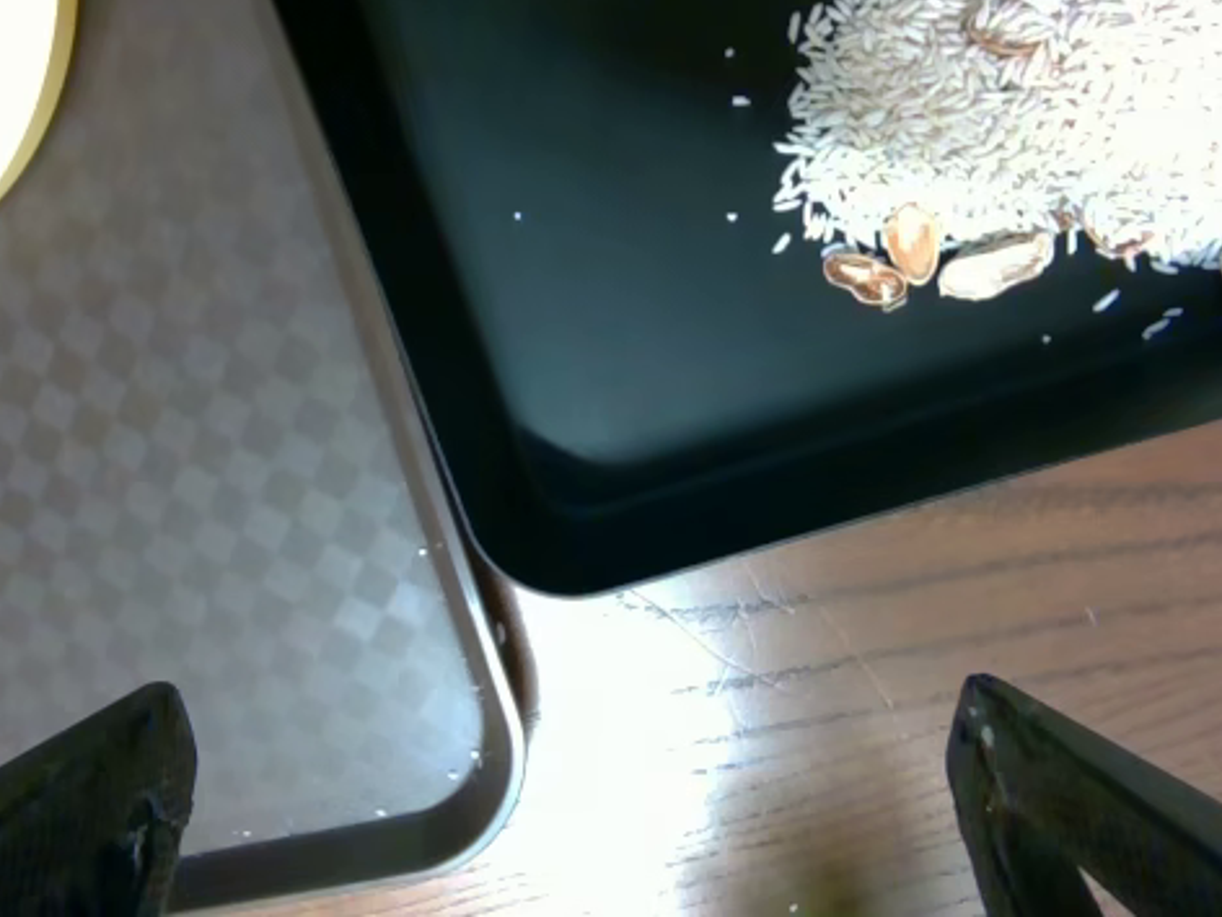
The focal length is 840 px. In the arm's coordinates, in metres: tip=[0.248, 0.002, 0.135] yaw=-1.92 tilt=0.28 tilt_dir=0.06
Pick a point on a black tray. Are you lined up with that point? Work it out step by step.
Black tray: pixel (692, 410)
Going straight down, the gripper lands at: (615, 480)
Gap right in the picture: about 0.020 m
Gap up in the picture: about 0.020 m
Picture right, in the arm's axes = (cos(yaw), sin(yaw)) = (cos(-1.92), sin(-1.92)) = (-0.342, -0.940)
Picture up, in the arm's axes = (-sin(yaw), cos(yaw)) = (0.940, -0.342)
Move = gap right * picture right + gap up * picture up = 0.020 * (-0.342, -0.940) + 0.020 * (0.940, -0.342) = (0.012, -0.026) m
New position = tip + move = (0.248, 0.002) + (0.012, -0.026) = (0.260, -0.024) m
Length of the move = sqrt(0.012^2 + (-0.026)^2) = 0.029 m
Lined up (within 0.02 m)? 0.029 >= 0.02, so no
